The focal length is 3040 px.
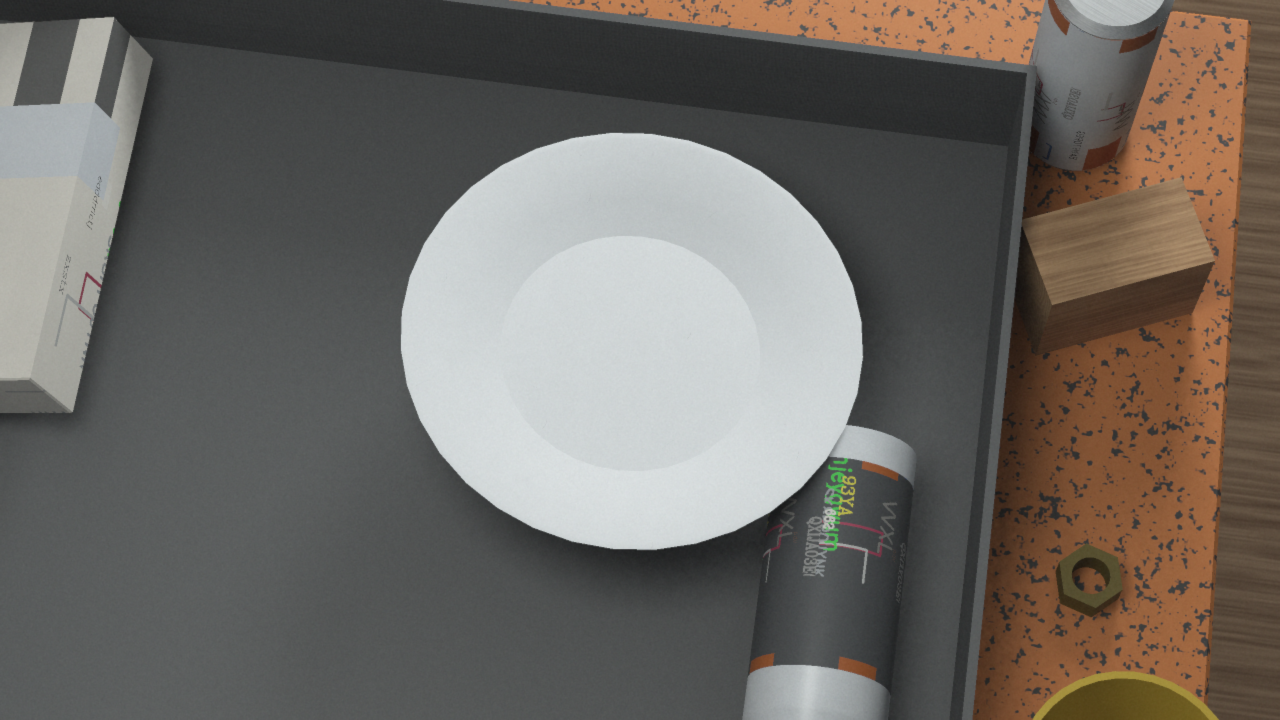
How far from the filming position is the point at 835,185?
140.3 cm

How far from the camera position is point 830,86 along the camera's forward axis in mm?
1381

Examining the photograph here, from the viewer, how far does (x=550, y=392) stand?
51.47 inches

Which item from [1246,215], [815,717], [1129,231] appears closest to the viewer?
[815,717]

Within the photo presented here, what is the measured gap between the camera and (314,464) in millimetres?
1348

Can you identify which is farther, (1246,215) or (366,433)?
(1246,215)

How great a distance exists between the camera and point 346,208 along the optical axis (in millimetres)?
1397

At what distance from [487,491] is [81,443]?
0.20 meters

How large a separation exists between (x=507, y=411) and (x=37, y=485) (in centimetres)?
21.6

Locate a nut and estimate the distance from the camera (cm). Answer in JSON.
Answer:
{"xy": [1096, 563], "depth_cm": 132.7}

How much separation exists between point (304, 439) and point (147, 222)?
0.430ft

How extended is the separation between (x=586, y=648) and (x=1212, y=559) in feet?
0.91

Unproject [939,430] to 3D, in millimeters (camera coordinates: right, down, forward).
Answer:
(133, 31, 1356)

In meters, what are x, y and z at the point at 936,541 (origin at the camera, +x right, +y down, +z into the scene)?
(0.130, 0.080, 1.336)

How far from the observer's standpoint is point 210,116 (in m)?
1.42

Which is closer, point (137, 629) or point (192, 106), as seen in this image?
point (137, 629)

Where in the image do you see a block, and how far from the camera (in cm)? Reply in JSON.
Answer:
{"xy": [1110, 266], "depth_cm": 132.8}

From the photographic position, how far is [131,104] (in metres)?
1.37

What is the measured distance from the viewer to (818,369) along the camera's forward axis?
130.8 cm
